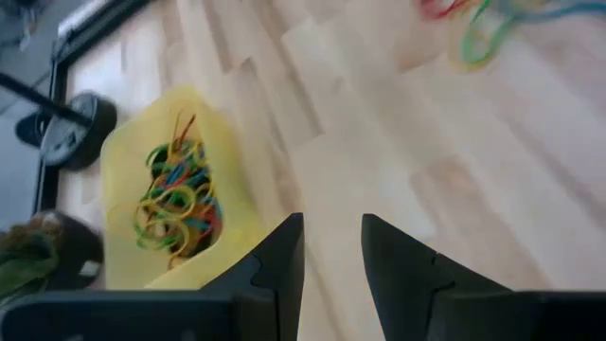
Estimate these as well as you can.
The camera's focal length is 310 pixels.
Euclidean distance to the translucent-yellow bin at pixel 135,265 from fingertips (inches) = 9.7
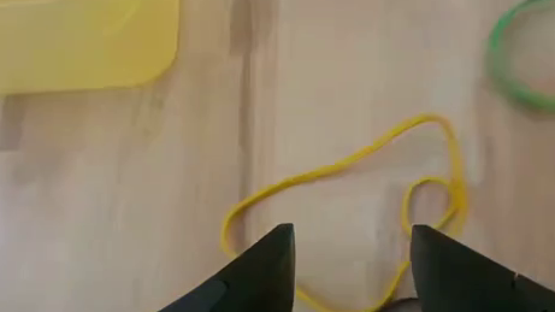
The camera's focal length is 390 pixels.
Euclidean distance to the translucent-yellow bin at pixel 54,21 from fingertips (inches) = 4.6
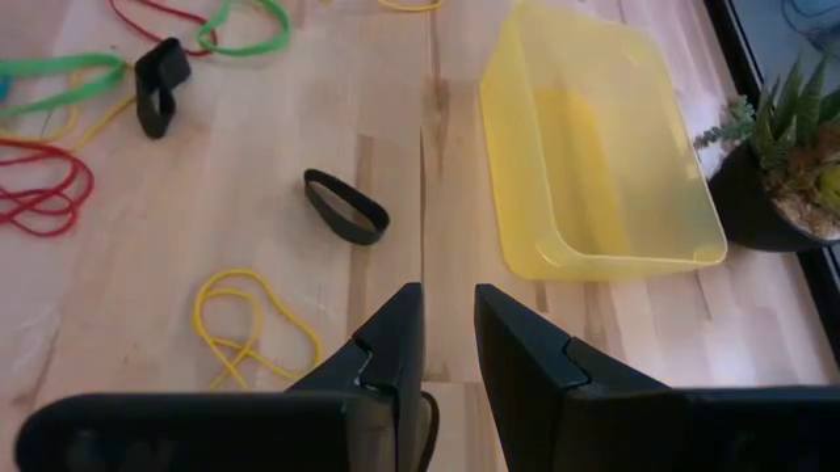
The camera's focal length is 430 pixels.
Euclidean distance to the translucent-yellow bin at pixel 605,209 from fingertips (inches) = 10.1
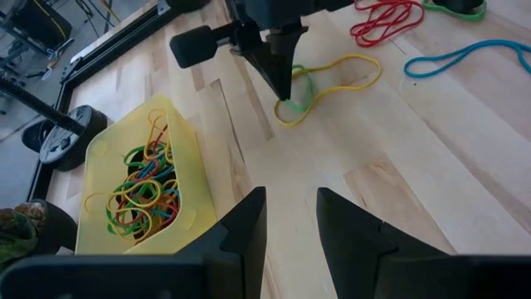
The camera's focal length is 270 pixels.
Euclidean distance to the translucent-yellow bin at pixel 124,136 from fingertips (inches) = 12.7
